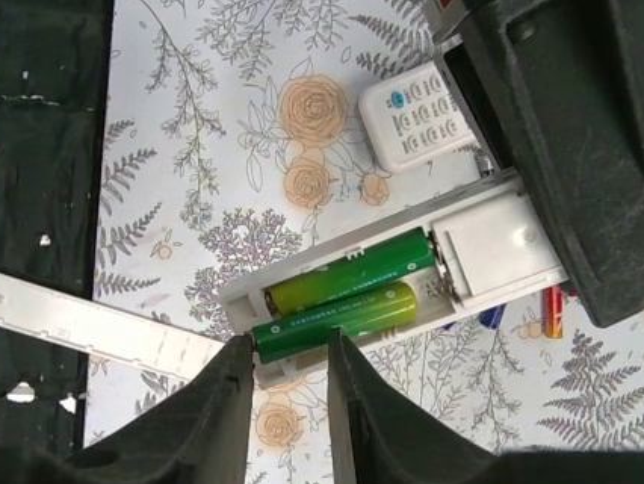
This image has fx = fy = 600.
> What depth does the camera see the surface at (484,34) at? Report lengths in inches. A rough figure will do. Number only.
5
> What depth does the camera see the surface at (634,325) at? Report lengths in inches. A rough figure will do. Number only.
15
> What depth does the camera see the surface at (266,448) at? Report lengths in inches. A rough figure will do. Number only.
14
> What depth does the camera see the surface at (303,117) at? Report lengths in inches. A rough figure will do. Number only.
13
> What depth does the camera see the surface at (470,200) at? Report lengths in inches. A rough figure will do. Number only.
6
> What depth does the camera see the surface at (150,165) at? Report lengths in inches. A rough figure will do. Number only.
13
